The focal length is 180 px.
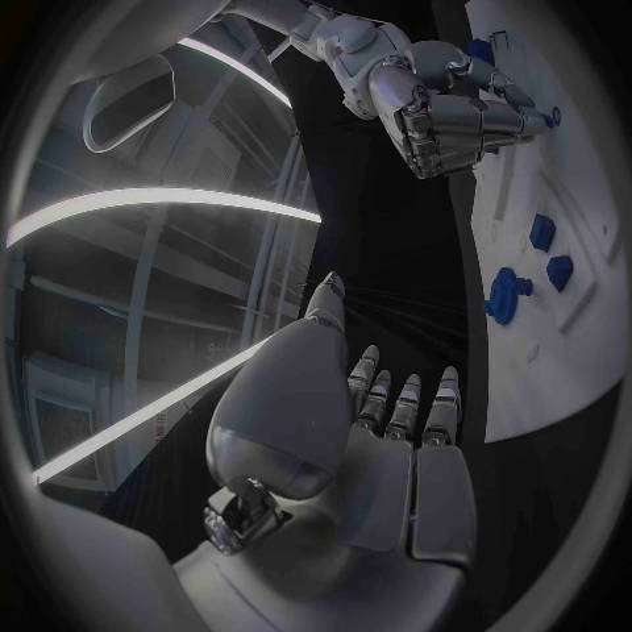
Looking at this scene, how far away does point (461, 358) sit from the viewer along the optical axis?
2.475ft

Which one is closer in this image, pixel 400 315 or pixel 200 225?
pixel 400 315

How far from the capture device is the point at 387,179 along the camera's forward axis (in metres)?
1.108

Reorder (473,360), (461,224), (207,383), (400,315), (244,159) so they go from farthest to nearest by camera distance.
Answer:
(244,159)
(207,383)
(400,315)
(461,224)
(473,360)

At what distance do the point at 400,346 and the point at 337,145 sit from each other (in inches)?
50.53

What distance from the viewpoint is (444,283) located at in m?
0.927

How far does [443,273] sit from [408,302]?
10.67 inches

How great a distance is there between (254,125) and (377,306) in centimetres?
288.7

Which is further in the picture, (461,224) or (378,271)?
(378,271)

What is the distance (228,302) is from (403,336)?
6.828ft

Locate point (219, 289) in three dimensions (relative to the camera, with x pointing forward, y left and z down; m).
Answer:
(2.039, 1.242, -0.288)

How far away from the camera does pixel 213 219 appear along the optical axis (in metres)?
1.903

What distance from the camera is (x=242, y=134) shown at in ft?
6.560

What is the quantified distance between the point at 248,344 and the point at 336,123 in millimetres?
2116

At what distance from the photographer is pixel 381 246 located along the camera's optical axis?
125.6 centimetres

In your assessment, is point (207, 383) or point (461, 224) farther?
point (207, 383)

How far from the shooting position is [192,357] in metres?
2.006

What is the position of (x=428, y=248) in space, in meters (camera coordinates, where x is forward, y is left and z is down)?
(1.029, -0.738, -0.372)

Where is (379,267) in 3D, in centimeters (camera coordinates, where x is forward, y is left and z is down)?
(125.2, -45.4, -29.3)

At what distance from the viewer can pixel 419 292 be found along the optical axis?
3.326 ft

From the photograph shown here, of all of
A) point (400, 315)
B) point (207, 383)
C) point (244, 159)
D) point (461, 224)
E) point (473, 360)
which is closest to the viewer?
point (473, 360)

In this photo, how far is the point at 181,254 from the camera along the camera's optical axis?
5.276 ft

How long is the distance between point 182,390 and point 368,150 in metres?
2.198
